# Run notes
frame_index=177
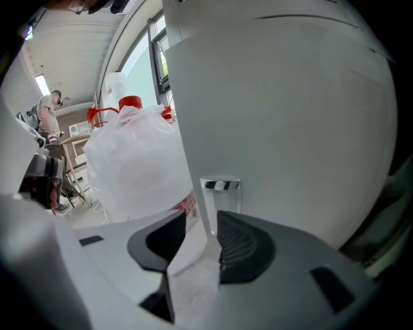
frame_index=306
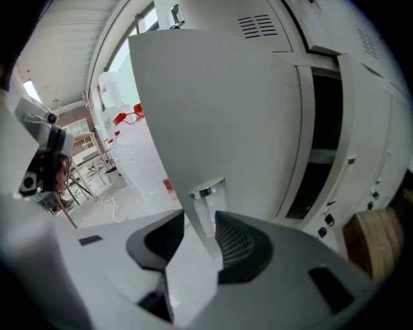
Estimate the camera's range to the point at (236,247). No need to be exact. approximately 6 cm
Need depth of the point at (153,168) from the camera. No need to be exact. approximately 28 cm
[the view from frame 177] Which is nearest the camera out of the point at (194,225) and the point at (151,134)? the point at (151,134)
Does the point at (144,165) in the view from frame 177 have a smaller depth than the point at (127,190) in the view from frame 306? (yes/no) yes
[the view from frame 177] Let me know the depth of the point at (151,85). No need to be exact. approximately 110 cm
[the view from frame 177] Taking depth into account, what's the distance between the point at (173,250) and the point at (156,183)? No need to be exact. approximately 12 cm
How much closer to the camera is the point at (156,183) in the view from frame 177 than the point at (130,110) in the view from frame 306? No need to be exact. 76 cm
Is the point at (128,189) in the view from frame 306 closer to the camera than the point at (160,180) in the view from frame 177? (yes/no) no
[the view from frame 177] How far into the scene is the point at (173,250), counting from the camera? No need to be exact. approximately 7 cm
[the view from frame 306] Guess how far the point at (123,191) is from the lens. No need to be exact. approximately 75 cm
